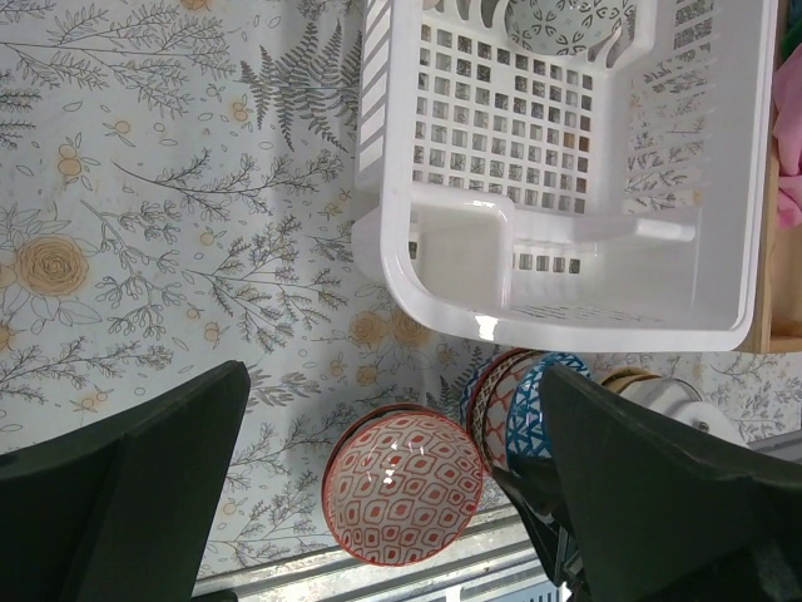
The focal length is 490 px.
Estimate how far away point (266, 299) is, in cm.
37.0
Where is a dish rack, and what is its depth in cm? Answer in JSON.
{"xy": [569, 206], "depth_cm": 47.4}
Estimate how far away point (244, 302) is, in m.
0.36
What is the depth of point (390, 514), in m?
0.39
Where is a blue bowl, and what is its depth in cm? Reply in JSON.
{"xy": [528, 439], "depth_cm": 33.8}
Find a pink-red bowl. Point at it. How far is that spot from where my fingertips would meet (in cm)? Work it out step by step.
Where the fingertips would meet: pixel (391, 370), depth ≈ 14.9 cm
Pink-red bowl: pixel (402, 483), depth ≈ 39.4 cm
Forward = object depth - fingertip depth = 39.4 - 14.9 = 24.5 cm
Right of the fingertips ≈ 0.3 cm
Down from the fingertips ≈ 12.3 cm
Distance = sqrt(forward^2 + right^2 + down^2) = sqrt(24.5^2 + 0.3^2 + 12.3^2) = 27.4 cm
